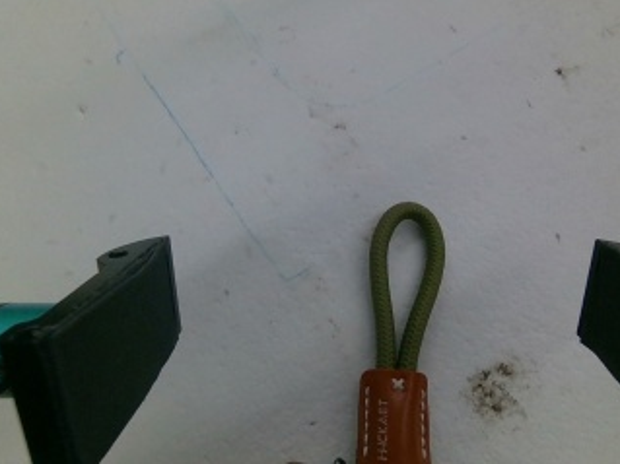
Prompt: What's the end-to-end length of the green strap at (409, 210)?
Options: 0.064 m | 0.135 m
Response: 0.064 m

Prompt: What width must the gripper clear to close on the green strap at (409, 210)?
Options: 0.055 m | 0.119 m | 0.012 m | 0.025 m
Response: 0.025 m

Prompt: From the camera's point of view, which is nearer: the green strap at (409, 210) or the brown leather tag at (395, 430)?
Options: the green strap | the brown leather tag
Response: the brown leather tag

